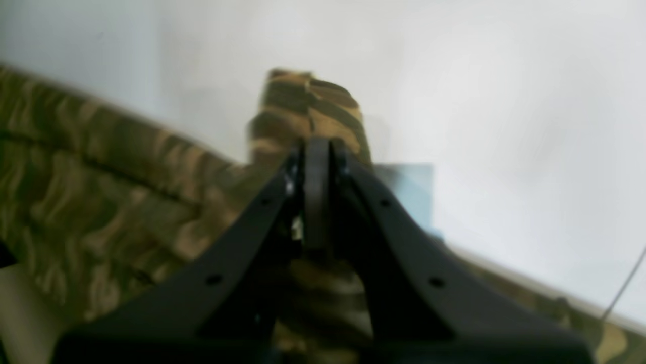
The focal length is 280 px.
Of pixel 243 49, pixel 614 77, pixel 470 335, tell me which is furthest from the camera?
pixel 243 49

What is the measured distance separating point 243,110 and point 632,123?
168 millimetres

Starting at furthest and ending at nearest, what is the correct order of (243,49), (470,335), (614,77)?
(243,49)
(614,77)
(470,335)

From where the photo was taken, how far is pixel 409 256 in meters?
0.064

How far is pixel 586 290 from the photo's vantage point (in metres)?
0.113

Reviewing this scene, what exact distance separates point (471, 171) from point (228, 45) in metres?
0.138

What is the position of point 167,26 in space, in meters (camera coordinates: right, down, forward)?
(-0.091, -0.091, 0.160)

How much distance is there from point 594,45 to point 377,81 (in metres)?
0.080

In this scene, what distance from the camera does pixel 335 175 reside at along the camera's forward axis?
9.8 cm

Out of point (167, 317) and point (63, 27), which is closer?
point (167, 317)

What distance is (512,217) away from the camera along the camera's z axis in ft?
0.388

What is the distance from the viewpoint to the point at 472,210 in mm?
123

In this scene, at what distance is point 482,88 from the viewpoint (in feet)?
0.375

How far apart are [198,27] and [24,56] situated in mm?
169

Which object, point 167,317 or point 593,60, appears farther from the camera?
point 593,60

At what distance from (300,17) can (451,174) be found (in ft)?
0.339

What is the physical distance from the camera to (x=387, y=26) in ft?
0.400

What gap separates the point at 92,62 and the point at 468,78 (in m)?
0.231

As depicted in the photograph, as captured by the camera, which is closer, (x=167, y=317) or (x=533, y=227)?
(x=167, y=317)

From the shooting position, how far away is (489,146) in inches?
4.60

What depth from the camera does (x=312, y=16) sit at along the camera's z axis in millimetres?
132

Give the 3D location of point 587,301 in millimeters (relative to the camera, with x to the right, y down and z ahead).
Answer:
(110, 50, 114)

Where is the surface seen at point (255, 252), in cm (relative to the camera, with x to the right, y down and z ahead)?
(-1.6, 1.7, 6.5)
